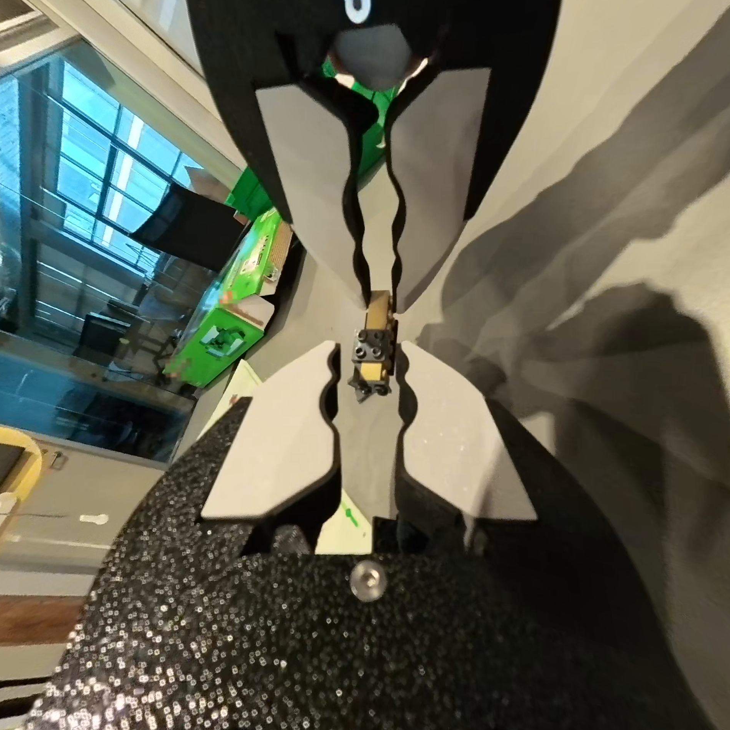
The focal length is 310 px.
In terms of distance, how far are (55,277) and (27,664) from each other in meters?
4.277

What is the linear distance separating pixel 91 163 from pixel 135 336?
2491 mm

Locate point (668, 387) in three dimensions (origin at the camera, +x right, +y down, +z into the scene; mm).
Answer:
(102, 8, 103)

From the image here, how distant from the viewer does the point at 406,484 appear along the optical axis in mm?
70

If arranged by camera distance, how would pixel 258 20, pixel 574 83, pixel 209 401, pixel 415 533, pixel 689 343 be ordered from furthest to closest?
pixel 209 401 > pixel 574 83 > pixel 415 533 > pixel 689 343 > pixel 258 20

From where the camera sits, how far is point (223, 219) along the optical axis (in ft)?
4.605

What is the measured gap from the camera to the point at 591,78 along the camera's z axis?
193 mm

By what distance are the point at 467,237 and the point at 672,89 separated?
111 mm

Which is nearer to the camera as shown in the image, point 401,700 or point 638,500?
point 401,700

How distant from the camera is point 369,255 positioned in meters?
0.320

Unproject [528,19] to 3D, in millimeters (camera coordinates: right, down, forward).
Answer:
(39, -83, 74)

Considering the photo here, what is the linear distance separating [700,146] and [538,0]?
0.116m

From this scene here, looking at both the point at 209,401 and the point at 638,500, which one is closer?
the point at 638,500

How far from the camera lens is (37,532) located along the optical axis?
8.424 ft

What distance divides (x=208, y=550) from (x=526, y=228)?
207mm

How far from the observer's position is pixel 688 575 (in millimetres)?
83

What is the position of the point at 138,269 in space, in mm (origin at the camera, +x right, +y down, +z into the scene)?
(-3339, -1412, 4560)

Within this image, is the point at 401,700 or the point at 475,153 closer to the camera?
the point at 401,700

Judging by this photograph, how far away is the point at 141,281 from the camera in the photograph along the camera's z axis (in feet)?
14.805

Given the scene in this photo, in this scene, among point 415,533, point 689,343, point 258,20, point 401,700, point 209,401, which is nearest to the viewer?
point 401,700

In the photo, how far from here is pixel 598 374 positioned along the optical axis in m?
0.120

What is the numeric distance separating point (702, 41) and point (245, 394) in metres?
0.456

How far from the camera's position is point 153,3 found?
114.80 inches
